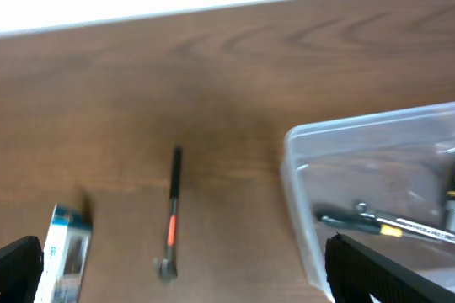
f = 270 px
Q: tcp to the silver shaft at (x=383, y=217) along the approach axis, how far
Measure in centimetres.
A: Along the gripper's pointing direction, the silver shaft at (x=383, y=217) lies ahead of the fingertips by 20.7 cm.
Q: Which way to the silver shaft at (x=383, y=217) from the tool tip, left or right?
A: With respect to the fingers, the silver shaft at (x=383, y=217) is located on the right.
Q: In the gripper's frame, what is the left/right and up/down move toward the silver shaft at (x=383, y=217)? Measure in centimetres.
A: The in-plane displacement from the gripper axis to the silver shaft at (x=383, y=217) amounts to 24.9 cm right and 15.8 cm down.
